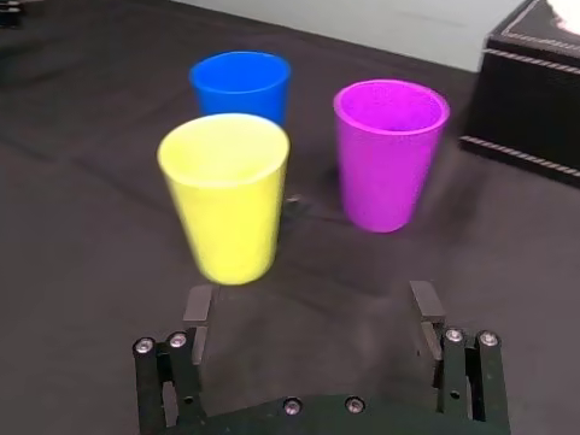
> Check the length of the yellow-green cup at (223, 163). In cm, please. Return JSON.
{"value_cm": 9.4}
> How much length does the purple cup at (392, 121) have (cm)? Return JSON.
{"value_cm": 9.6}
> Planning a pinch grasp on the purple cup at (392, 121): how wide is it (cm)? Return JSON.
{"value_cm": 5.4}
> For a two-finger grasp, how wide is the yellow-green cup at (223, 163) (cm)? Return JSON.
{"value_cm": 5.7}
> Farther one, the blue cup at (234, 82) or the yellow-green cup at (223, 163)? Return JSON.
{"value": "blue cup"}
